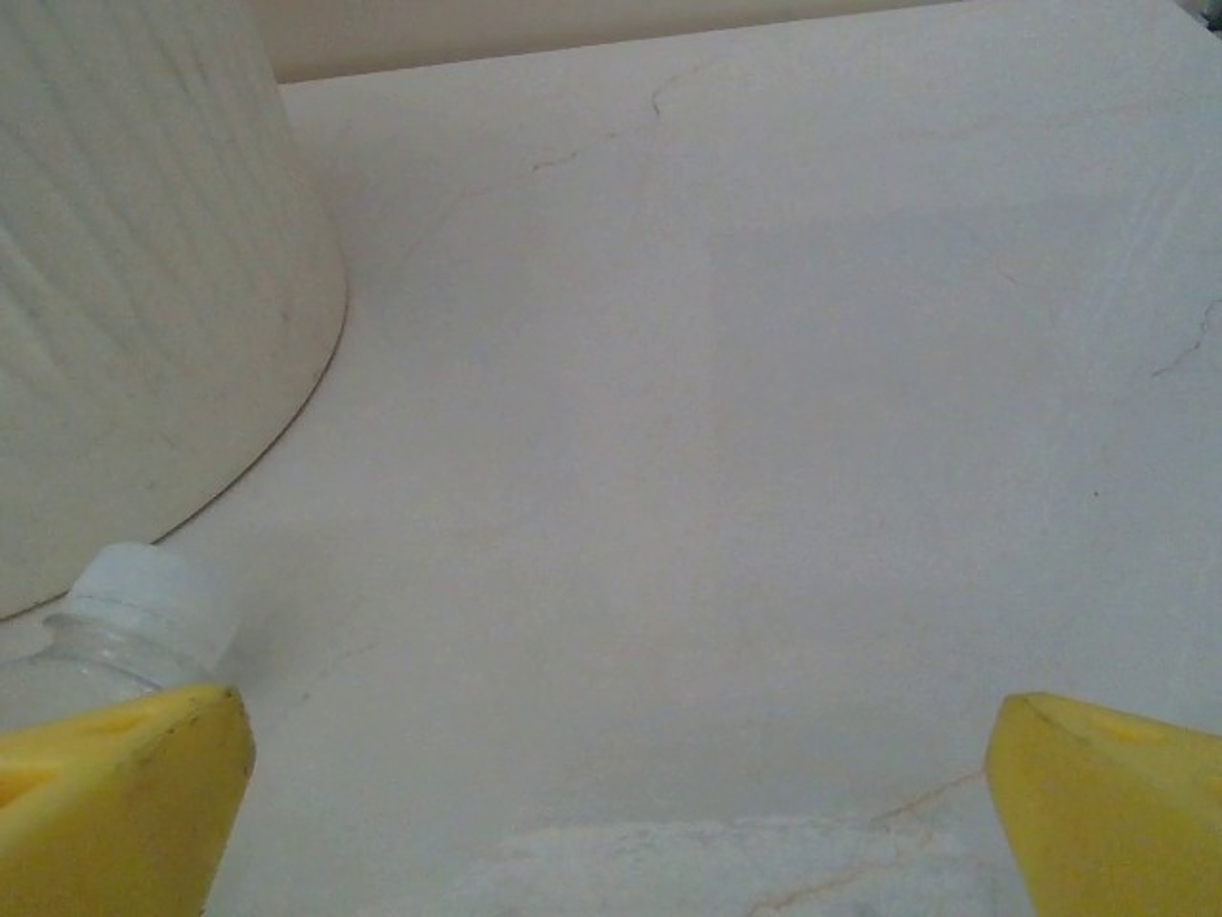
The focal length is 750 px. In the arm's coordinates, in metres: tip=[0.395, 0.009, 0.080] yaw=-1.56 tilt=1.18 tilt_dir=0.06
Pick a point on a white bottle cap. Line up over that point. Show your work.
White bottle cap: pixel (144, 597)
Spot straight below the gripper: (652, 855)
Gap right in the picture ~ -0.099 m
Gap up in the picture ~ 0.039 m
Picture right, in the arm's axes = (cos(yaw), sin(yaw)) = (cos(-1.56), sin(-1.56)) = (0.011, -1.000)
Picture up, in the arm's axes = (-sin(yaw), cos(yaw)) = (1.000, 0.011)
Move = gap right * picture right + gap up * picture up = -0.099 * (0.011, -1.000) + 0.039 * (1.000, 0.011) = (0.038, 0.099) m
Goal = tip + move = (0.395, 0.009) + (0.038, 0.099) = (0.433, 0.108) m
Distance to move = sqrt(0.038**2 + 0.099**2) = 0.106 m
Lined up to begin with (within 0.02 m)? 0.106 >= 0.02, so no
